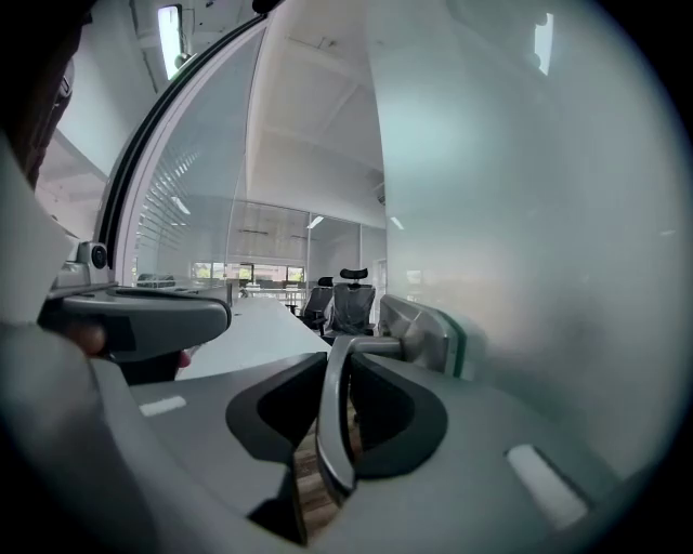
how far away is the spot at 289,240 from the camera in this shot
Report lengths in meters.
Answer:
3.09
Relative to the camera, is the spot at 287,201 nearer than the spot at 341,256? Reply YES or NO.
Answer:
YES
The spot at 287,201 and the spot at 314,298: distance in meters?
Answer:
1.91
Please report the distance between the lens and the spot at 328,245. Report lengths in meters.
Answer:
3.41
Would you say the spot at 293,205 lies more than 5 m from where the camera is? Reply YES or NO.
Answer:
NO
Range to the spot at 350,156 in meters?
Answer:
3.15
